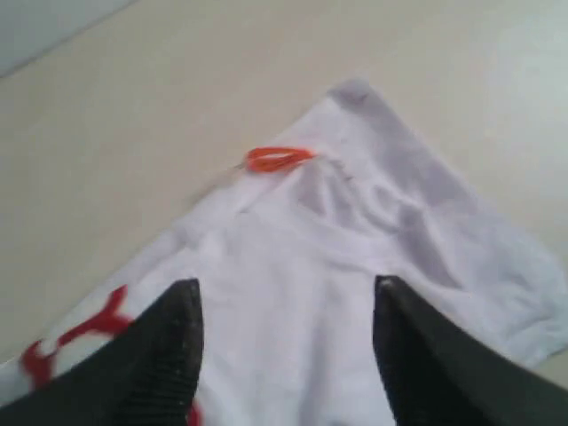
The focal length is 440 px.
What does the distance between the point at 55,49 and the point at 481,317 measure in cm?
37.1

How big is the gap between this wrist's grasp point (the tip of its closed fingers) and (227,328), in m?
0.17

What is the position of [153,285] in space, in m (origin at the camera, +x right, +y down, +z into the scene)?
(-0.087, 0.062, 0.295)

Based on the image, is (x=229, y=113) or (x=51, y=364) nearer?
(x=51, y=364)

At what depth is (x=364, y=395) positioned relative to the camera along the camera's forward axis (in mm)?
263

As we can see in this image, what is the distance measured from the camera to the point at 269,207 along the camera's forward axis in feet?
1.03

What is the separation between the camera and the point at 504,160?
33.9cm

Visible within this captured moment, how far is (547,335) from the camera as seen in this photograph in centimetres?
28.8

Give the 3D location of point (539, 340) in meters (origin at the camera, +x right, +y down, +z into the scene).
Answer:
(0.167, 0.096, 0.287)

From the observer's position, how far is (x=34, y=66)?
342 millimetres

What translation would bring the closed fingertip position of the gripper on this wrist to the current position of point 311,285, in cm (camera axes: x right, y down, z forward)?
(1.8, 2.8, 16.6)

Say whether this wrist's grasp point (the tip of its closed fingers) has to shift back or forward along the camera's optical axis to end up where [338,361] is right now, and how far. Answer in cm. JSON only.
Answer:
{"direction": "forward", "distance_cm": 14.9}

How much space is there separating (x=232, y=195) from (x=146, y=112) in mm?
95

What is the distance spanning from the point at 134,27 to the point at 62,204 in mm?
155

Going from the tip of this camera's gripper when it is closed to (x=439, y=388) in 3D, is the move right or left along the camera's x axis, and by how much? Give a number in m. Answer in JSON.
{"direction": "right", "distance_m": 0.025}

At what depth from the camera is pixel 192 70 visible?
35.1 centimetres

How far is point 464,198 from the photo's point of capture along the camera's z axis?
32.3cm

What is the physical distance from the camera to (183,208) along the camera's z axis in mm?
314

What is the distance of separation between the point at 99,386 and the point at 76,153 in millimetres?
286

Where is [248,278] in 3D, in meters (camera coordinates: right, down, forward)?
(-0.023, 0.057, 0.291)

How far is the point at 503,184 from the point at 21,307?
349 mm

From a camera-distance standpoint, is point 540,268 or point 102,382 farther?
point 540,268

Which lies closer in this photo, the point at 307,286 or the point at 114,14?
the point at 307,286

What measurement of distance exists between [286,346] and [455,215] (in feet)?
0.50

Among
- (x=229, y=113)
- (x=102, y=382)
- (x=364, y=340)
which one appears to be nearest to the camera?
(x=102, y=382)

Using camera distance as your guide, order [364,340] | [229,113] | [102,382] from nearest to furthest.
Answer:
[102,382] < [364,340] < [229,113]

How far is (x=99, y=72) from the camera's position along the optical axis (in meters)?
0.34
